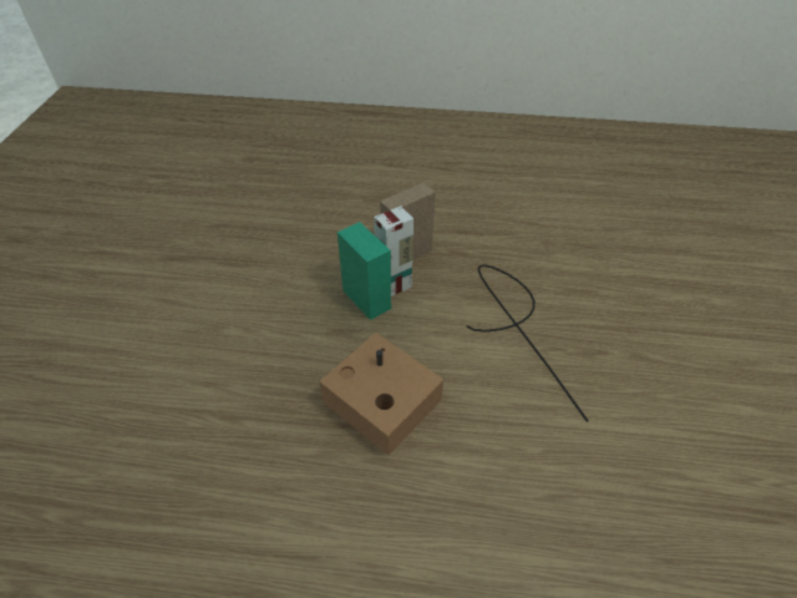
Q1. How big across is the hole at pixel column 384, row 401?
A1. 0.8 inches.

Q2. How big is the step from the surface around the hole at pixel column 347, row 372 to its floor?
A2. 0.2 inches.

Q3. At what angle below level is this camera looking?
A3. 48 degrees.

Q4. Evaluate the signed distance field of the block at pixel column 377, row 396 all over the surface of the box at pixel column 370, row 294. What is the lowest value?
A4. 2.1 inches.

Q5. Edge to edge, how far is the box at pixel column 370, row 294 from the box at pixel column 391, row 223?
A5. 0.3 inches.

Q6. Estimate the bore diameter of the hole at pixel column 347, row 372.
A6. 0.7 inches.

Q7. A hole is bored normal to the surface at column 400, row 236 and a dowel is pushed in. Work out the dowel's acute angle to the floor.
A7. 0 degrees.

